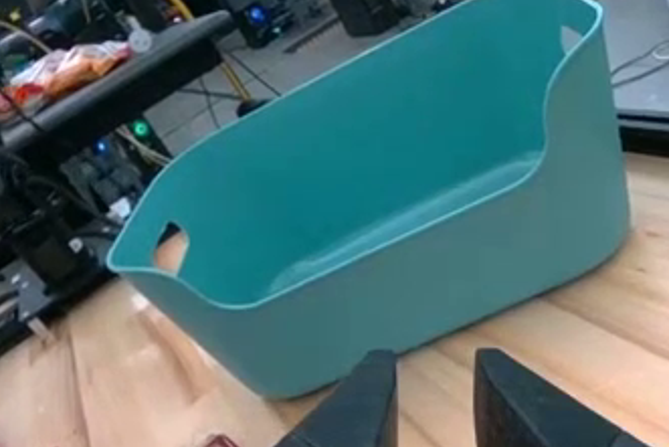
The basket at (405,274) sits 8.7 inches from the gripper's fingertips.
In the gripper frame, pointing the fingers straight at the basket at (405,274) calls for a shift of 0.1 inches to the right and 2.7 inches down.
